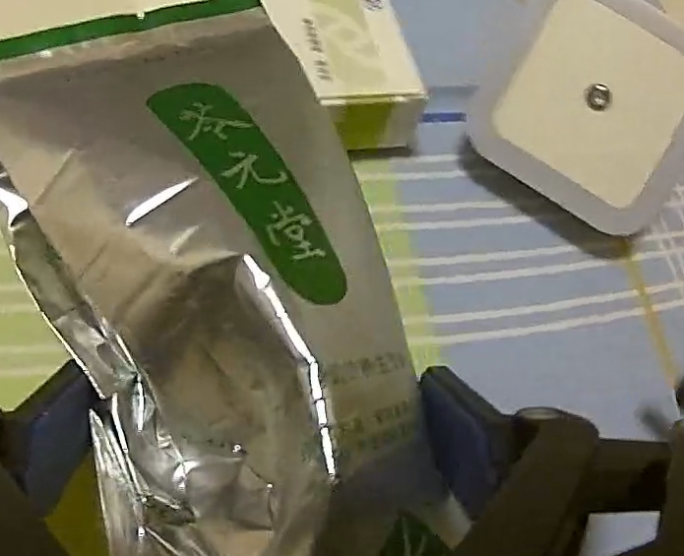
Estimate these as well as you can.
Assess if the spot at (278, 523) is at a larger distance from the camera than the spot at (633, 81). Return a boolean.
False
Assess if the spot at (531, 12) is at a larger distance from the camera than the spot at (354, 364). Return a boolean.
True
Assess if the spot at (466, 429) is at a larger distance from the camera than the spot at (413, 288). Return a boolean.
False
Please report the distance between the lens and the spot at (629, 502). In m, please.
Around 0.090 m.
